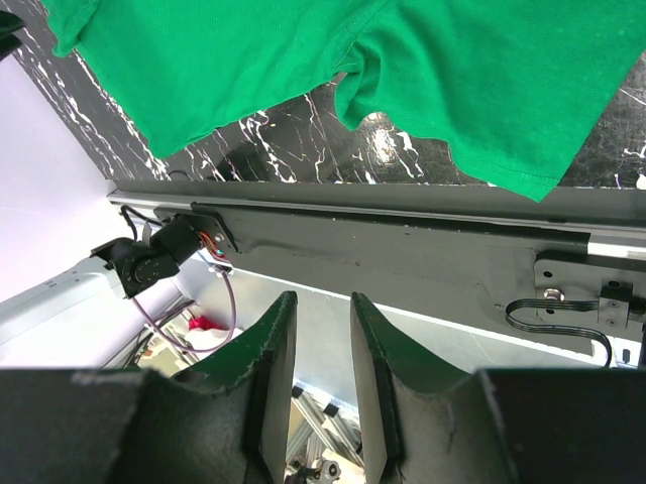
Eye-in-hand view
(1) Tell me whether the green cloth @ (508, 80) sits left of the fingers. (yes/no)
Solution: no
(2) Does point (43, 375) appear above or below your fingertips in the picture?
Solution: below
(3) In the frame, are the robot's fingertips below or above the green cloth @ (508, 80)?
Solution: below
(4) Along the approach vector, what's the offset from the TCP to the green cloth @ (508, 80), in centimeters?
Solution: about 13.4 centimetres
